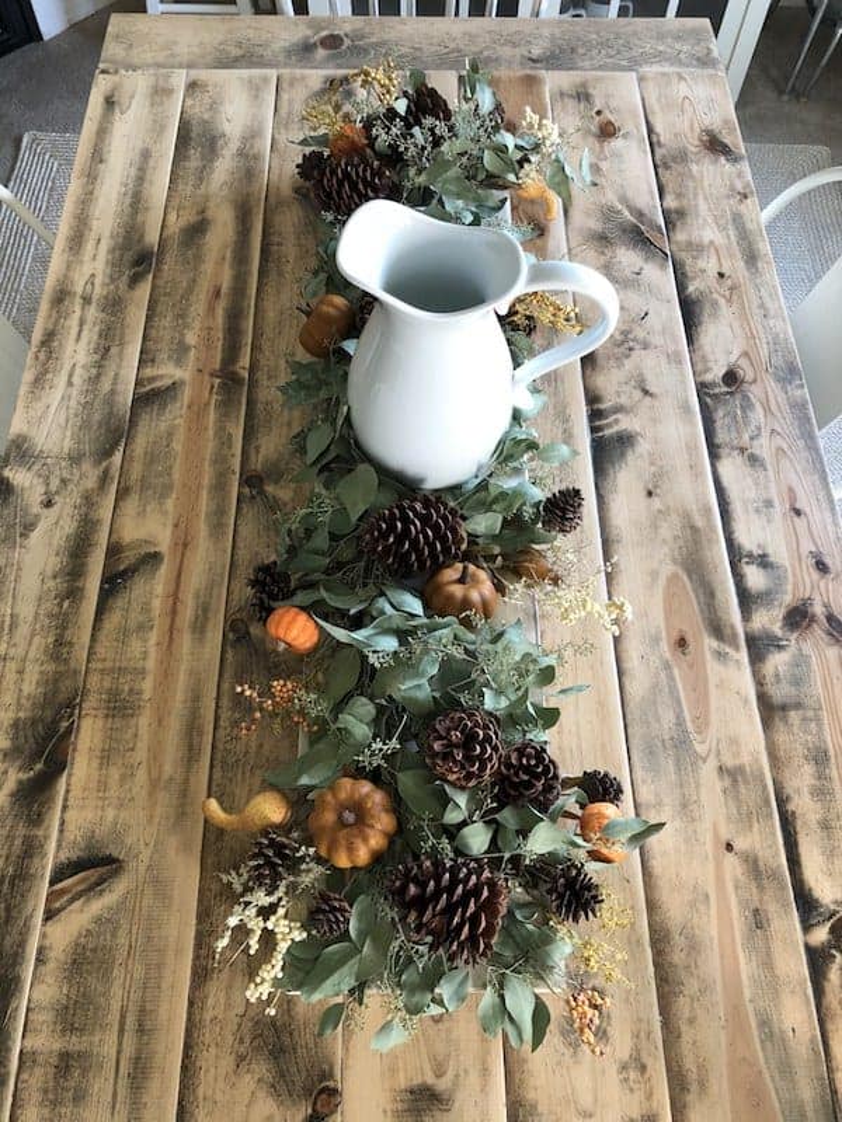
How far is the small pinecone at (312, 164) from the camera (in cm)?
111.9
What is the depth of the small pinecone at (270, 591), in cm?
86.2
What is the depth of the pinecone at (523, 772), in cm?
71.6
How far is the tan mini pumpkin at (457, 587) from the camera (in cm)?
81.0
